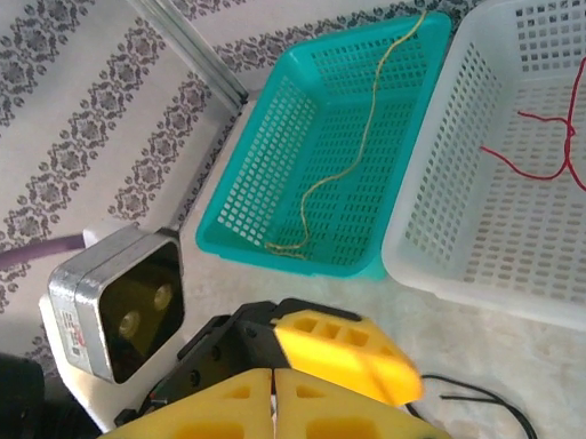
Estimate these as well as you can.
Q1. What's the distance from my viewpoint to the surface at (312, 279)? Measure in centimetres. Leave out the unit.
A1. 58.4

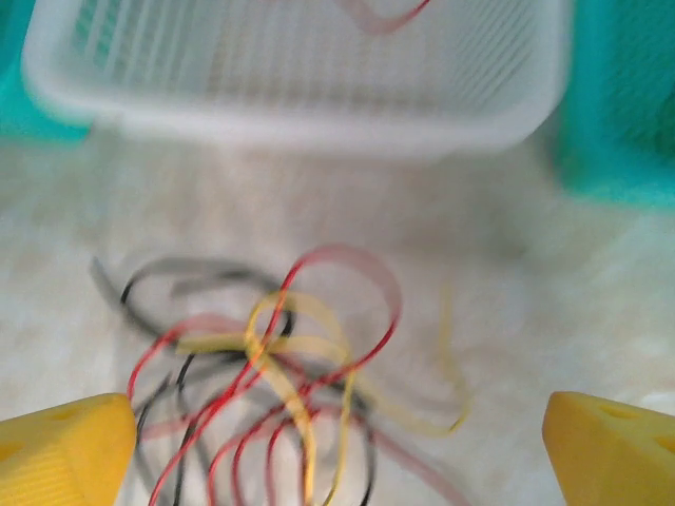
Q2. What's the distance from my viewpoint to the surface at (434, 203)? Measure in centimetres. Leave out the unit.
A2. 28.2

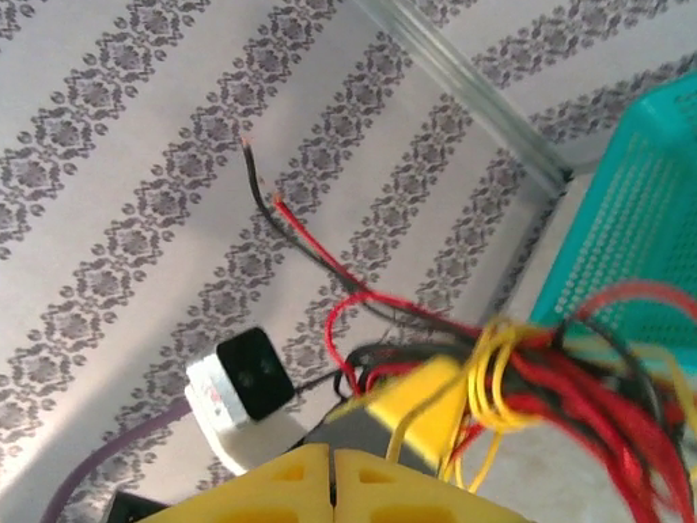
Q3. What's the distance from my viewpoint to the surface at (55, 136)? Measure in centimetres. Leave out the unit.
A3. 60.0

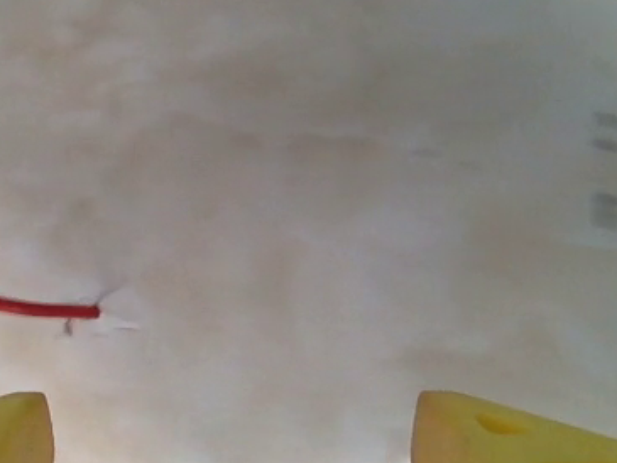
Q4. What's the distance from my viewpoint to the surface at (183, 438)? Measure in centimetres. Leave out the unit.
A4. 16.1

